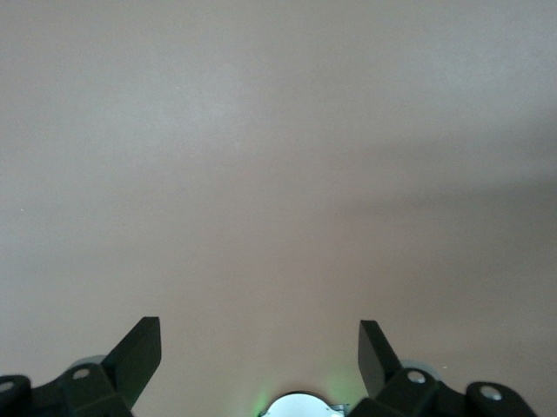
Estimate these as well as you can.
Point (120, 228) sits 639 mm from the camera.
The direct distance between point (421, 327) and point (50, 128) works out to 784 mm.
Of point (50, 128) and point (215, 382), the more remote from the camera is point (215, 382).
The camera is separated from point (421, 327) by 654 mm.
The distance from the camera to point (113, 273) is 663 mm.
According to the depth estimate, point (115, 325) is 693 mm from the camera.
